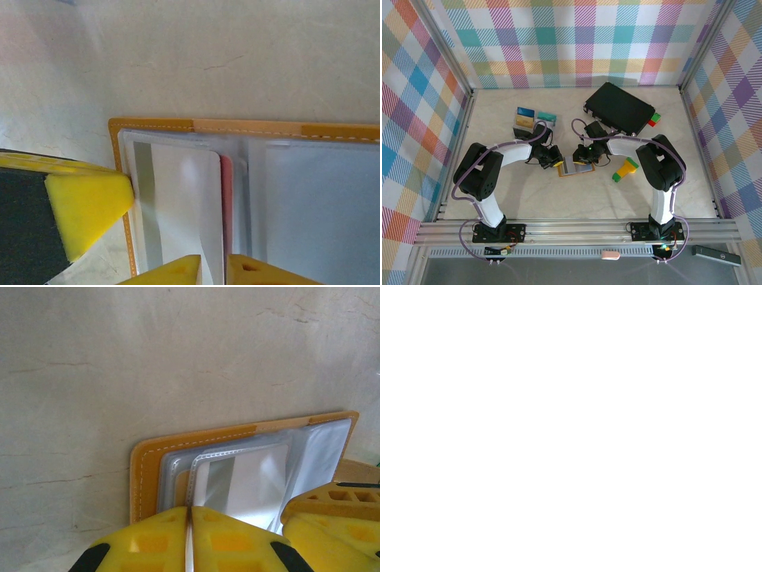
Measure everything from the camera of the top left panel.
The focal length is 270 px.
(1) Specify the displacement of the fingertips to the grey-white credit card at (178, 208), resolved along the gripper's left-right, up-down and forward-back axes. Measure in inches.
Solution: 0.6 inches to the left, 0.0 inches up and 1.4 inches forward
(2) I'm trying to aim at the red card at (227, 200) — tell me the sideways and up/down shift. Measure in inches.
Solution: 0.2 inches to the right and 0.6 inches up
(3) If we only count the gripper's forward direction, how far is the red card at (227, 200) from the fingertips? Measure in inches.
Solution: 0.8 inches
